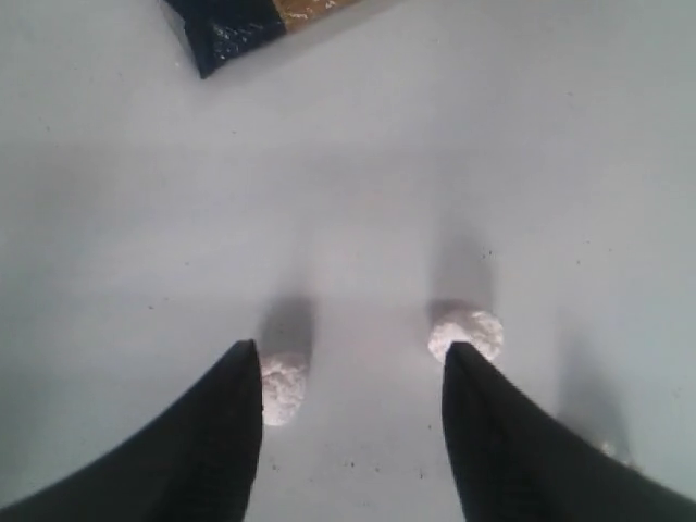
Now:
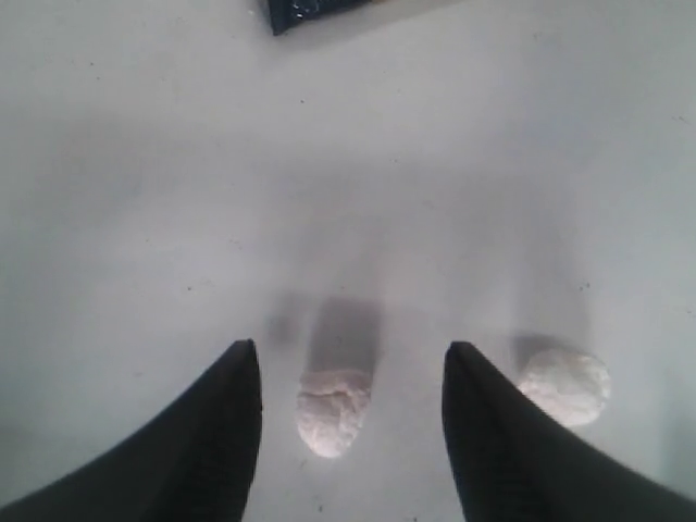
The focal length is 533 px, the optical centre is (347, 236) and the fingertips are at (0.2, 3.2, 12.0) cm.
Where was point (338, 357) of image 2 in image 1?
[279, 343]
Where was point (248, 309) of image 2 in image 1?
[203, 314]
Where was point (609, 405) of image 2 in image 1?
[503, 349]
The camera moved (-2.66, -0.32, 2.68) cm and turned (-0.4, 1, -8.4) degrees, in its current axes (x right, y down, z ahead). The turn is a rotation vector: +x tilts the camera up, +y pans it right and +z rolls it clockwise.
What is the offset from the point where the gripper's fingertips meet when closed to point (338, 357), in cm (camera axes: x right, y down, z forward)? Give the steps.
Same point in image 1: (279, 343)
Lens distortion: small
Corrected for the turn = (279, 343) rotated by (0.4, -1, 8.4) degrees = (255, 328)
Disparity in x = 255 - 338 = -83 px
Pixels from centre = 255 - 347 = -92 px
Depth = (focal length * move right - pixels from centre * move ahead) / disparity = (533 * (-2.66) - (-92) * 2.68) / (-83) = (-1417.78 - (-246.56)) / (-83) = -1171.22 / (-83) = 14.1 cm
Right of the camera = (x - centre x) * depth / focal length = (338 - 347) * 14.1 / 533 = -0.2 cm
Down from the camera = (y - centre y) * depth / focal length = (357 - 236) * 14.1 / 533 = 3.2 cm
Offset = (right, down, depth) - fingertips = (-0.2, 3.2, 14.1) - (0.2, 3.2, 12.0) = (-0.4, 0.0, 2.1) cm
If I closed now, would that point be between the fingertips? no
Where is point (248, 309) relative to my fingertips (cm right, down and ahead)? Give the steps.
Same point in image 1: (203, 314)
Lens distortion: small
Corrected for the turn = (203, 314) rotated by (0.4, -1, 8.4) degrees = (183, 288)
Disparity in x = 183 - 248 = -65 px
Pixels from centre = 183 - 347 = -164 px
Depth = (focal length * move right - pixels from centre * move ahead) / disparity = (533 * (-2.66) - (-164) * 2.68) / (-65) = (-1417.78 - (-439.52)) / (-65) = -978.26 / (-65) = 15.1 cm
Right of the camera = (x - centre x) * depth / focal length = (248 - 347) * 15.1 / 533 = -2.8 cm
Down from the camera = (y - centre y) * depth / focal length = (309 - 236) * 15.1 / 533 = 2.1 cm
Offset = (right, down, depth) - fingertips = (-2.8, 2.1, 15.1) - (0.2, 3.2, 12.0) = (-3.0, -1.1, 3.1) cm
If I closed now, would that point be between the fingertips? no
